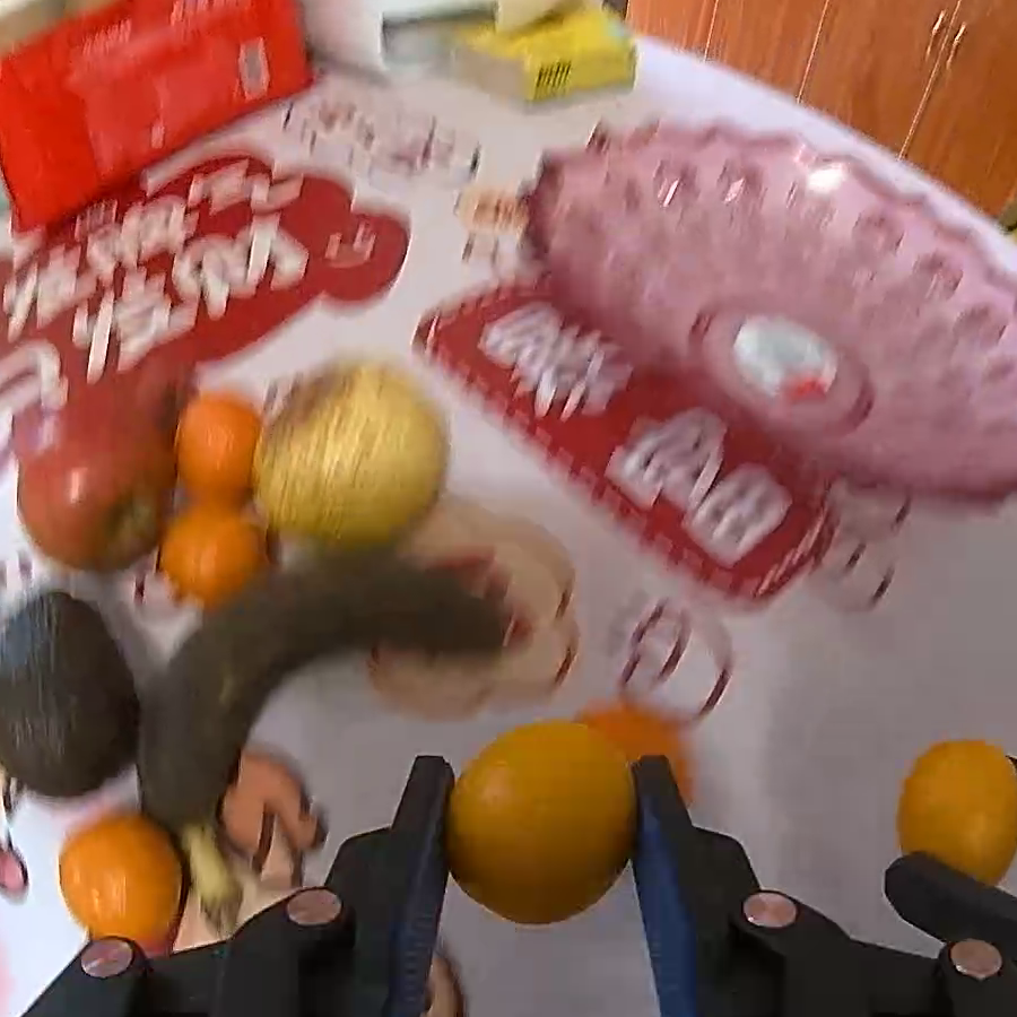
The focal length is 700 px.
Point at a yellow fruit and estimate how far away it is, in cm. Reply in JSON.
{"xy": [354, 460], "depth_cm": 20.9}
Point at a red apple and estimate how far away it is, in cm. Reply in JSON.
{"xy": [94, 494], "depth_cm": 20.2}
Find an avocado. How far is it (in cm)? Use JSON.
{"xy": [57, 697], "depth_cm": 17.1}
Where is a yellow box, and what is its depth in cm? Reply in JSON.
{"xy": [552, 53], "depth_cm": 41.8}
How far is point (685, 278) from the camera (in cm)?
32.8
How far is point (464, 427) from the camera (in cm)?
28.5
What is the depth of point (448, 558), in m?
0.254
